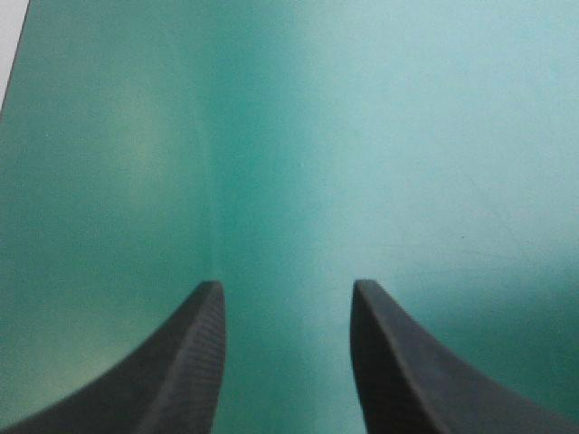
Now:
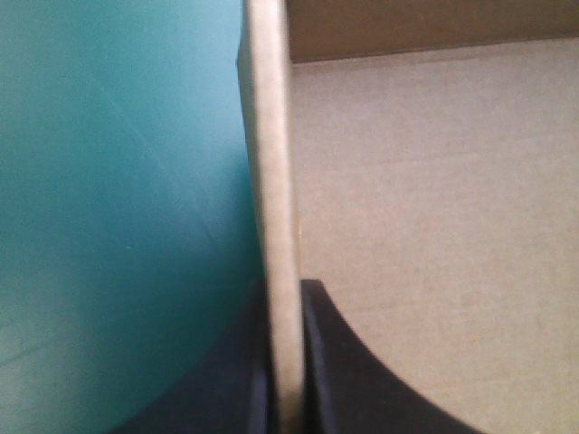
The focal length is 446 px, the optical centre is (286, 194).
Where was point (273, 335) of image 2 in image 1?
moved
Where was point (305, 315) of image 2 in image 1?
on the gripper
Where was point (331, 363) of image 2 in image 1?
on the gripper
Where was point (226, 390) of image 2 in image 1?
on the gripper
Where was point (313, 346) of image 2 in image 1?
on the gripper
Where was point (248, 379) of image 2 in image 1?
on the gripper
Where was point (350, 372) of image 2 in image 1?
on the gripper
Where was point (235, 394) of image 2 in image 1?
on the gripper
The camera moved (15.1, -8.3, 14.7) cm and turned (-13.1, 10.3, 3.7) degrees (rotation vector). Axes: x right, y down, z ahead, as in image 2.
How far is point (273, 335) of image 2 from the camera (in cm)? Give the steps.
In image 1: it moved, so can't triangulate
Estimated depth ≈ 8.5 cm
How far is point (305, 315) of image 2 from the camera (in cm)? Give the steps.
In image 1: it moves with the camera, so can't triangulate
Estimated depth ≈ 9.6 cm
